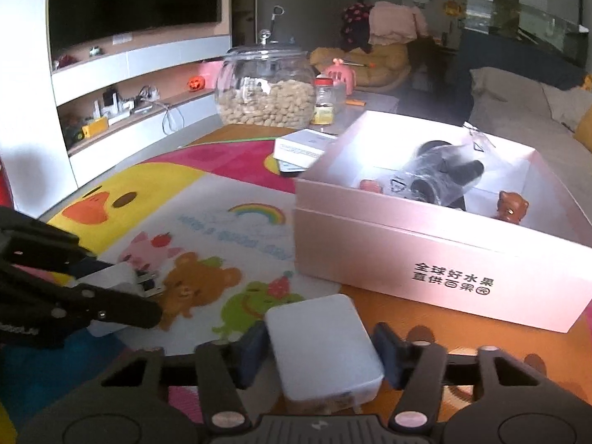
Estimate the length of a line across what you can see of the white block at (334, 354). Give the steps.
True span ~ 3.9 cm
Endpoints: (276, 368), (372, 345)
Span in pixels = sqrt((372 - 276)**2 + (368 - 345)**2) = 99 px
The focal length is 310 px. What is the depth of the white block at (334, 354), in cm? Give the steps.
Depth = focal length * true span / span in pixels = 310 * 3.9 / 99 = 12.2 cm
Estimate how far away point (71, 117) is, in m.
1.44
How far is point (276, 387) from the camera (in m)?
0.14
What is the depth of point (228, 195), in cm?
29.0
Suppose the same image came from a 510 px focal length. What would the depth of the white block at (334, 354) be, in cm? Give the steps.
Depth = focal length * true span / span in pixels = 510 * 3.9 / 99 = 20.1 cm
